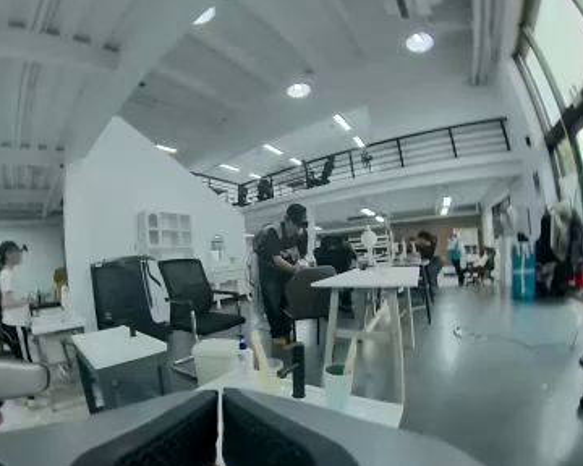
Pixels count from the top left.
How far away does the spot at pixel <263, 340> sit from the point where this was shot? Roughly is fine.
approximately 2.5 m

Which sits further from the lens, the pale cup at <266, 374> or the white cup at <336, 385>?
the pale cup

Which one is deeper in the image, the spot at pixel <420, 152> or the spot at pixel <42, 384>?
the spot at pixel <420, 152>

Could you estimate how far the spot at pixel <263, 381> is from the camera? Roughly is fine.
approximately 0.7 m

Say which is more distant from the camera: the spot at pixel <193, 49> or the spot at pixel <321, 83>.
the spot at pixel <321, 83>

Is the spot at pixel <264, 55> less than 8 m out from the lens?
yes

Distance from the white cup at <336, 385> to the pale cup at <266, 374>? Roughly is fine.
approximately 0.2 m

